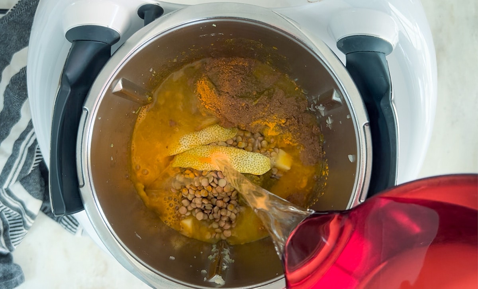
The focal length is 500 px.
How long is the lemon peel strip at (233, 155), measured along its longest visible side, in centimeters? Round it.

7 centimeters

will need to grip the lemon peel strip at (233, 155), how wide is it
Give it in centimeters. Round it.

2 centimeters

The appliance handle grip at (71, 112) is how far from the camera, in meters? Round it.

0.32 meters

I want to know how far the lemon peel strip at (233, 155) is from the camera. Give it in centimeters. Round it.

39 centimeters

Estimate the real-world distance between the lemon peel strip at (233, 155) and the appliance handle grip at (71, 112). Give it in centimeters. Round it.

13 centimeters

